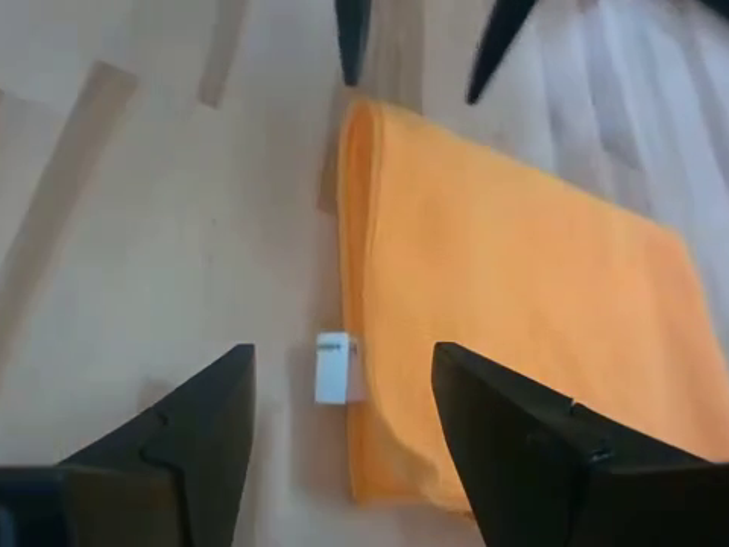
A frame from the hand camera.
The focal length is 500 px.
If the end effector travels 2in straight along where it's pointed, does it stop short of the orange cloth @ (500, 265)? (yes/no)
Yes.
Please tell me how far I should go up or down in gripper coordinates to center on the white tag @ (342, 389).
In the tool frame, the vertical correction needed to align with the white tag @ (342, 389) is 0.032m down.
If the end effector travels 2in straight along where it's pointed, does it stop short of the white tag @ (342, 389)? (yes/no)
No.
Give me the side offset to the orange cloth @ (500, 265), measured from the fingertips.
For the orange cloth @ (500, 265): 0.072m to the right.
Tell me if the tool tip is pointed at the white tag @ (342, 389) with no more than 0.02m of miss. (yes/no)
No.
